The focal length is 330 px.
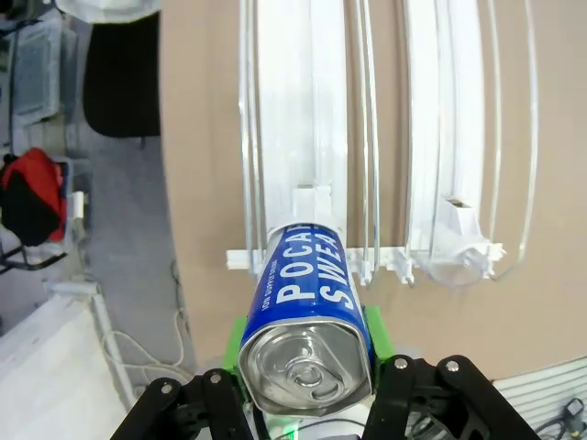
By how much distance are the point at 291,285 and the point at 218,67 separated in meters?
0.192

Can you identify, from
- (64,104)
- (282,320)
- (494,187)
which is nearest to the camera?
(282,320)

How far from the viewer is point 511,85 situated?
226 mm

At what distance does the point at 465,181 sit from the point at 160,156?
1.150 meters

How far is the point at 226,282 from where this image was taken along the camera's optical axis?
28.8 cm

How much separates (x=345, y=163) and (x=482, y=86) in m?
0.136

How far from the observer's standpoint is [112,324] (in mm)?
1386

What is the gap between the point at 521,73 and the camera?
0.222m

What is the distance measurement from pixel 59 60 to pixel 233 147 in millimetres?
1210

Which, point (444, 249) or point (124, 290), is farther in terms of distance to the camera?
point (124, 290)

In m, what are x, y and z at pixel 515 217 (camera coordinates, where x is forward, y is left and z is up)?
(0.264, -0.199, 0.018)

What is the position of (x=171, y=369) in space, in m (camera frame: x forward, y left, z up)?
(1.447, 0.630, -0.650)

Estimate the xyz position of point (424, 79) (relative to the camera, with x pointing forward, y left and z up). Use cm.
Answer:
(22.5, -9.6, 12.2)

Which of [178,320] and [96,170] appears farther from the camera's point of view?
[178,320]

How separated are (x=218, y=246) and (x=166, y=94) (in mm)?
135

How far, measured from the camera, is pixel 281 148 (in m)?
0.246

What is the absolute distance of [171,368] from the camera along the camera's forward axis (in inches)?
56.88

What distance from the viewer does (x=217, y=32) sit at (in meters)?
0.221

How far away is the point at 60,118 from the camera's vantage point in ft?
3.595

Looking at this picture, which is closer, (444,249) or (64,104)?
(444,249)

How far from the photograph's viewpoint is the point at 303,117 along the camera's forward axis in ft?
0.780

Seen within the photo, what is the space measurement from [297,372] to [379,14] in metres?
0.251

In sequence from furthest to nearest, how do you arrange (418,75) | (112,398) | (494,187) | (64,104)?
(112,398) > (64,104) > (494,187) > (418,75)
